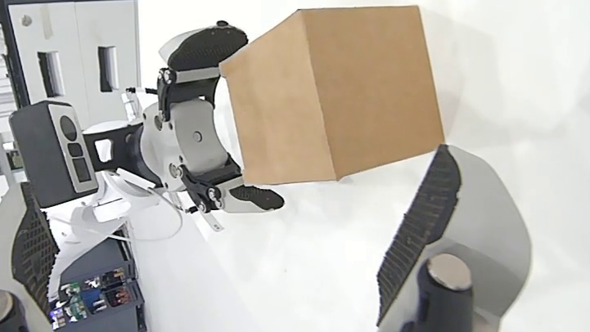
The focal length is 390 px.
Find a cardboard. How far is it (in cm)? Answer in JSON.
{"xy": [331, 93], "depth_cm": 18.1}
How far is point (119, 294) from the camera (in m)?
4.386
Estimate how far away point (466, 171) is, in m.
0.088
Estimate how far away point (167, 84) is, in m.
0.272
